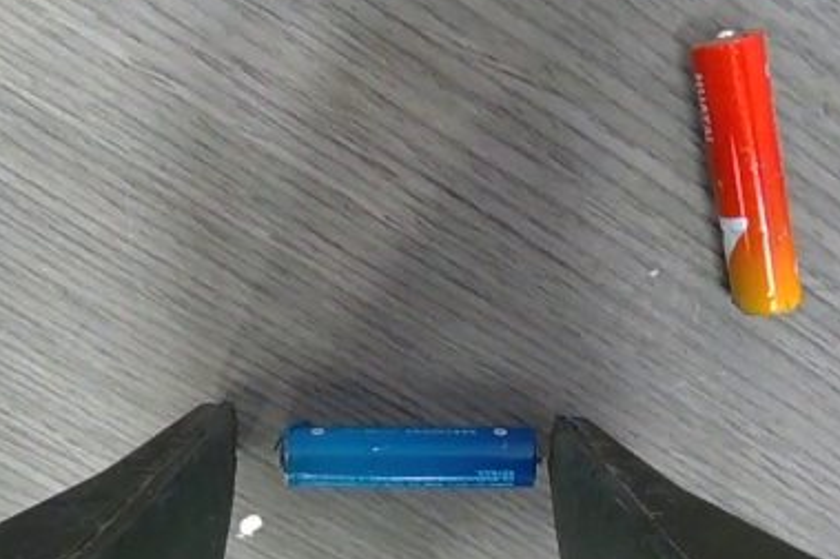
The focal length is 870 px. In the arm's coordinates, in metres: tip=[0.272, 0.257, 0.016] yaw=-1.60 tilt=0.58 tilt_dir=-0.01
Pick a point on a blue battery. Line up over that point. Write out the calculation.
Blue battery: pixel (326, 455)
Going straight down, the gripper lands at: (390, 425)
Offset right in the image ≈ -0.010 m
Offset up in the image ≈ -0.002 m
Image right, in the arm's axes = (cos(yaw), sin(yaw)) = (cos(-1.60), sin(-1.60)) = (-0.029, -1.000)
Image up, in the arm's axes = (-sin(yaw), cos(yaw)) = (1.000, -0.029)
Move = offset right × image right + offset up × image up = -0.010 × (-0.029, -1.000) + (-0.002) × (1.000, -0.029) = (-0.002, 0.010) m
New position = tip + move = (0.272, 0.257) + (-0.002, 0.010) = (0.270, 0.267) m
Distance to move = √((-0.002)² + 0.010²) = 0.010 m
Lined up to begin with (within 0.02 m)? 0.010 < 0.02, so yes
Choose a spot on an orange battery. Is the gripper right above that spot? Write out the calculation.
Orange battery: pixel (730, 65)
Going straight down, the gripper lands at: (390, 425)
Offset right in the image ≈ 0.048 m
Offset up in the image ≈ 0.060 m
Image right, in the arm's axes = (cos(yaw), sin(yaw)) = (cos(-1.60), sin(-1.60)) = (-0.029, -1.000)
Image up, in the arm's axes = (-sin(yaw), cos(yaw)) = (1.000, -0.029)
Move = offset right × image right + offset up × image up = 0.048 × (-0.029, -1.000) + 0.060 × (1.000, -0.029) = (0.059, -0.050) m
New position = tip + move = (0.272, 0.257) + (0.059, -0.050) = (0.331, 0.207) m
Distance to move = √(0.059² + (-0.050)²) = 0.077 m
Lined up (within 0.02 m)? 0.077 ≥ 0.02, so no
